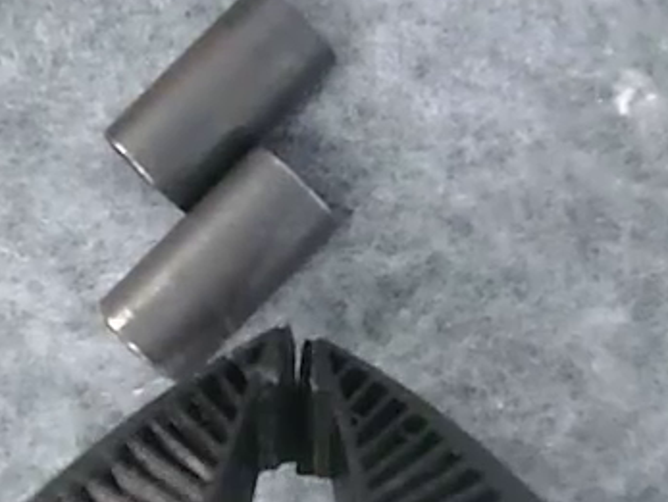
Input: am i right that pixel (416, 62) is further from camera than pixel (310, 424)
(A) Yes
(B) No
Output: (A) Yes
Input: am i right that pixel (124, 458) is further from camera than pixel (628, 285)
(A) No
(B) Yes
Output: (A) No
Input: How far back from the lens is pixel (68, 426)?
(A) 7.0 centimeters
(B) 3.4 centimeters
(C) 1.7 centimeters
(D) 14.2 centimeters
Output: (D) 14.2 centimeters
